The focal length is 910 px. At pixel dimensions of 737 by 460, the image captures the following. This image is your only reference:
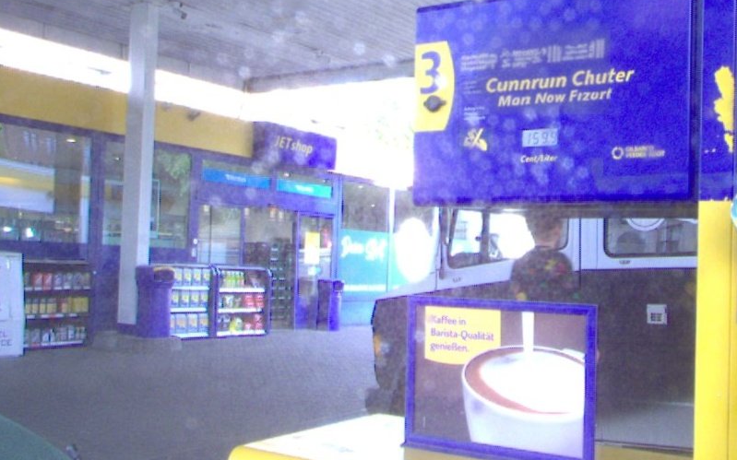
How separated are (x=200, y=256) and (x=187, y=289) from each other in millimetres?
1175

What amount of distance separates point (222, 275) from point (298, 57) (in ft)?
12.8

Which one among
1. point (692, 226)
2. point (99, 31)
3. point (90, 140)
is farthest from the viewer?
point (99, 31)

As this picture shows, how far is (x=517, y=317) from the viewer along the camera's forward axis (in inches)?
191

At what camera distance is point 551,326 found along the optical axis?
4760mm

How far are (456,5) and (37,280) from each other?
11.1 meters

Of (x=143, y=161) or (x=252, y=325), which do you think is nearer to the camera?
(x=143, y=161)

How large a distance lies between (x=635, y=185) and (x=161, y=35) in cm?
1222

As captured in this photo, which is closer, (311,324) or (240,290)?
(240,290)

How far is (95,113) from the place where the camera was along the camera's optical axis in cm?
1285

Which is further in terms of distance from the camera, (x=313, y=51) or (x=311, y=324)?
(x=311, y=324)

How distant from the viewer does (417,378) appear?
22.7 ft

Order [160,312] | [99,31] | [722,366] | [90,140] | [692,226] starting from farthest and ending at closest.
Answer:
[99,31], [90,140], [160,312], [722,366], [692,226]

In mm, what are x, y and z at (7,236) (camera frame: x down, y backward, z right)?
(86, -12299, -4825)

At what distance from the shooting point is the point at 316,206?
17.1m

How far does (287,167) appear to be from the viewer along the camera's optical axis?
16.4 m

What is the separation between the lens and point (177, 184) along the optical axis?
21.0 m

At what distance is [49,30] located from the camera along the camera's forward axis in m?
14.1

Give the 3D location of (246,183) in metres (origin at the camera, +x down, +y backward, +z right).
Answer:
(-0.75, -15.55, -2.06)

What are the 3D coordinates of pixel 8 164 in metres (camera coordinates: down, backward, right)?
(-1.20, -17.49, -6.84)

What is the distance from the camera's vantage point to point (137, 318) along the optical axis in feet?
40.8

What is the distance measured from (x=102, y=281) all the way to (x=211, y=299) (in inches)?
70.1

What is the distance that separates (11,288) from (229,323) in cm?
419
